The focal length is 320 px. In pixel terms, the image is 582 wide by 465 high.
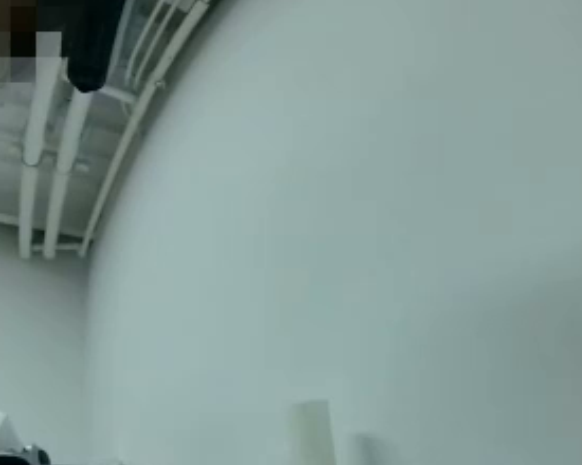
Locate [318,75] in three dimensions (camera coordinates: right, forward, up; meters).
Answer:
(0.040, 0.501, 0.245)

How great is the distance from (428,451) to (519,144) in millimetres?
275

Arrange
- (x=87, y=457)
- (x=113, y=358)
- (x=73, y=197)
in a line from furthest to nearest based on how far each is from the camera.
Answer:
(x=73, y=197)
(x=87, y=457)
(x=113, y=358)

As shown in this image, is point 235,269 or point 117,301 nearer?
point 235,269

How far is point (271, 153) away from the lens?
1.746 feet

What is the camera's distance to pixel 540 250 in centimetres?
20.7

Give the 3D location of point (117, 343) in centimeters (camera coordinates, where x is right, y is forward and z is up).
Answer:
(-64.1, 104.2, -37.0)

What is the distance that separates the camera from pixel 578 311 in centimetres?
17.2

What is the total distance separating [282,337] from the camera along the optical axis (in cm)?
38.9

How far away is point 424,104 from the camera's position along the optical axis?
13.15 inches

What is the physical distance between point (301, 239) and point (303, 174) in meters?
0.097

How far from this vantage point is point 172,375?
2.027 feet

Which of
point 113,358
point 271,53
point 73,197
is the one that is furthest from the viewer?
point 73,197

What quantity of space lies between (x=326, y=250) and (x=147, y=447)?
725 mm

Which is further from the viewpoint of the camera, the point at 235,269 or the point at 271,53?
the point at 271,53

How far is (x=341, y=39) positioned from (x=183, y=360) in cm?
63.2

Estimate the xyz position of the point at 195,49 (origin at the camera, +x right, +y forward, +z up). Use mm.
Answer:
(-345, 1175, 690)

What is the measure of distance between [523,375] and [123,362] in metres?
1.107

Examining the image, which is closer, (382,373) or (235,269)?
(382,373)

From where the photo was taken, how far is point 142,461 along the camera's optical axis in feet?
2.197

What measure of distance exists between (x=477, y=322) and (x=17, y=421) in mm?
2251

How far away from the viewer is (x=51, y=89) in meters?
1.164

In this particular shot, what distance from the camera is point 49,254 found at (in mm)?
1894
